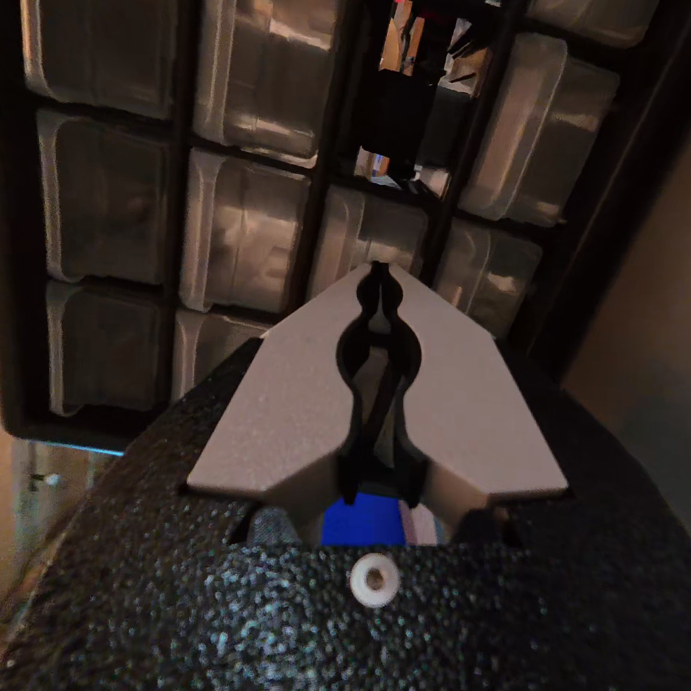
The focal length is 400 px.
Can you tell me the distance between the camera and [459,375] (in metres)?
0.086

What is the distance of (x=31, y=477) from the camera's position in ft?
15.195

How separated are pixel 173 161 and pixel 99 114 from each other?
2.4 centimetres

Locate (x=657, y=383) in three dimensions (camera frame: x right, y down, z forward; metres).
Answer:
(0.093, 0.011, 0.111)

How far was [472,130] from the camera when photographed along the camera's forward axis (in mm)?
120

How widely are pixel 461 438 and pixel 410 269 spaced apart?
87 millimetres

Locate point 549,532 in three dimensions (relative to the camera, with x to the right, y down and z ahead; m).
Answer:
(0.031, 0.027, 0.060)

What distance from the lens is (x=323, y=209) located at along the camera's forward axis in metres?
0.138

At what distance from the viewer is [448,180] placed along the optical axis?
0.131 meters

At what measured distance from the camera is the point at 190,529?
0.211 feet

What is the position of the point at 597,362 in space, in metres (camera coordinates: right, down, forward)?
(0.092, 0.006, 0.137)

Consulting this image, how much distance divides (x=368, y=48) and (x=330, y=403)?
11.1cm

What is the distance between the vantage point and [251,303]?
6.15 inches

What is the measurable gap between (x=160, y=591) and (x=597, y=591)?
54 mm

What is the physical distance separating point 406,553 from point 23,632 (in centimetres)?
4.8

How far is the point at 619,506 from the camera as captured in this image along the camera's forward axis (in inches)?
2.42

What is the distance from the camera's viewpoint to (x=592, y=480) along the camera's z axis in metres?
0.065

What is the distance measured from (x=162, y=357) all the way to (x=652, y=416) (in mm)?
173
